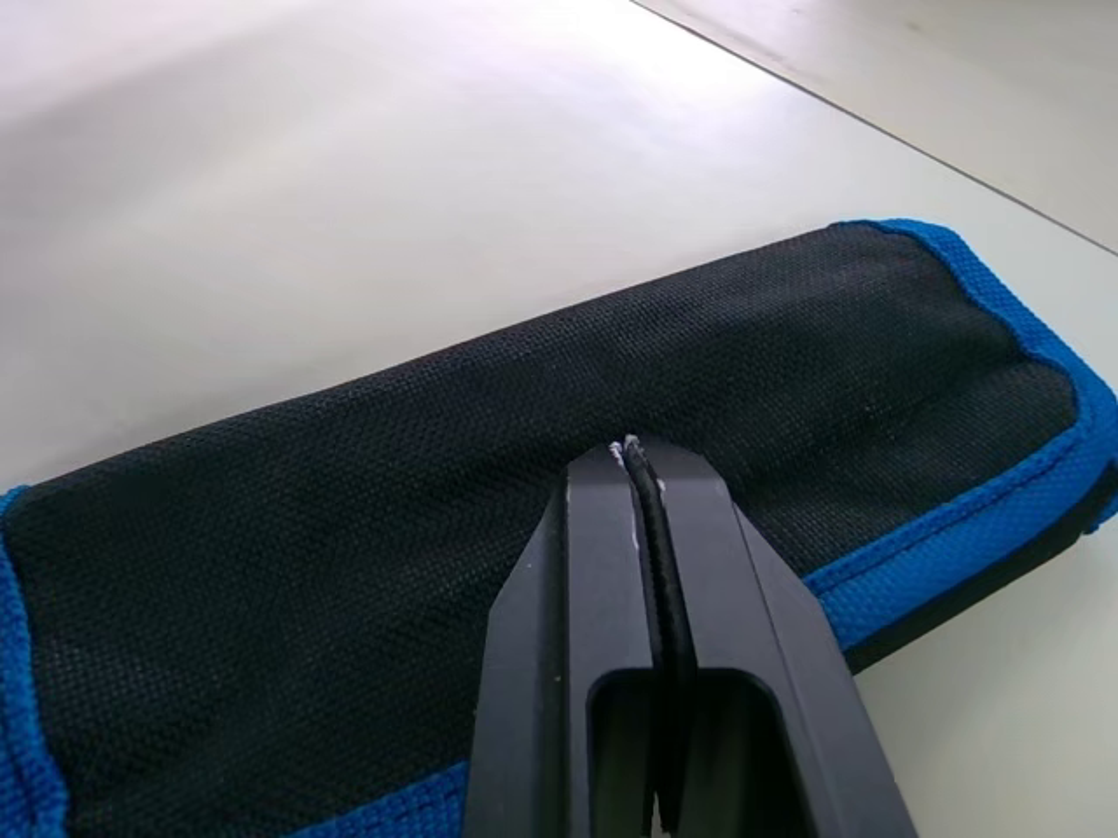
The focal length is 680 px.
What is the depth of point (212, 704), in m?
0.083
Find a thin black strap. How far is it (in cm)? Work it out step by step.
Pixel: (657, 576)
Opposite edges: (650, 467), (681, 802)
Span in the image = √((681 - 650)² + (802 - 467)²) = 336 px
True span ≈ 3.3 cm
Distance = focal length · true span / span in the image = 680 · 3.3 / 336 = 6.7 cm
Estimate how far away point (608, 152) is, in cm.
17.5
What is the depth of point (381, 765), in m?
0.077
